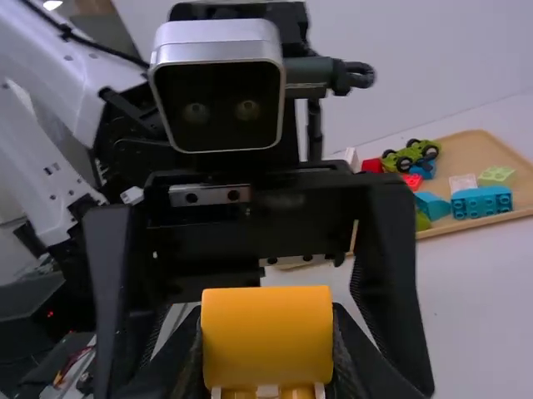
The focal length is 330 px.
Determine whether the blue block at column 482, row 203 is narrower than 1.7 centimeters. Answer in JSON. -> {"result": false}
